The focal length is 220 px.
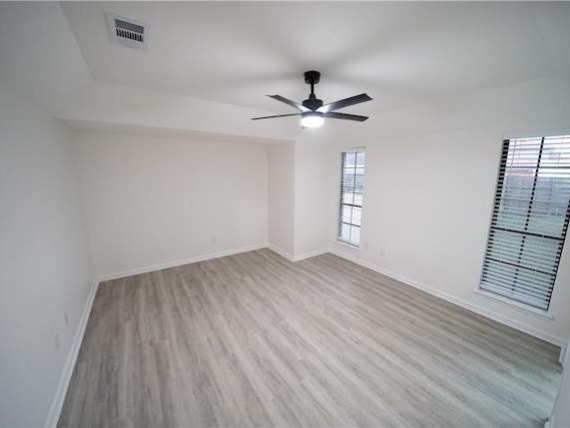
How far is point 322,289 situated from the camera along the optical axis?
3.50m

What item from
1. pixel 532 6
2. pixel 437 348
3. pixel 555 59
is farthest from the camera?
pixel 437 348

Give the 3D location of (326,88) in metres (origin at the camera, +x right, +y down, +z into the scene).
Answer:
(0.48, -1.42, 2.51)

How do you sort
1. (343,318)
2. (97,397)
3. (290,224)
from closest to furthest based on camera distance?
(97,397)
(343,318)
(290,224)

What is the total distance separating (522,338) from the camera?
7.76ft

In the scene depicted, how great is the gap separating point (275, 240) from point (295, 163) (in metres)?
1.84

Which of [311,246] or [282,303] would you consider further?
[311,246]

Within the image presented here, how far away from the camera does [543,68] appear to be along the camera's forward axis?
177cm

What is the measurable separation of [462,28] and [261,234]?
4627 mm

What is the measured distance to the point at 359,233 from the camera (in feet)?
14.7

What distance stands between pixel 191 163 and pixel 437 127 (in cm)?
405

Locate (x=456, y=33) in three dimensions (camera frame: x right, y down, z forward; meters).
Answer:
(1.17, -1.23, 1.46)

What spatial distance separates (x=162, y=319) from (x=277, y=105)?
3178mm

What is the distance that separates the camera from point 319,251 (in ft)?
16.4

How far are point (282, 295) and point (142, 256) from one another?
266 cm

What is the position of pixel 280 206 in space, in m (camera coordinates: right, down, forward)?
(-0.06, -0.15, 4.87)

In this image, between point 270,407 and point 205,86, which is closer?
point 270,407

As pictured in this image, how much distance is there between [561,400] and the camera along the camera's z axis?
4.41ft

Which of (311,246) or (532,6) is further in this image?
(311,246)

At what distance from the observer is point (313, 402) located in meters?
1.76

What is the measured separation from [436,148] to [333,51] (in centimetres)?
224

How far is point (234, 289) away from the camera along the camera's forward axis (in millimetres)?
3540

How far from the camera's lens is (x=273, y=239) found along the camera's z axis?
5250 millimetres
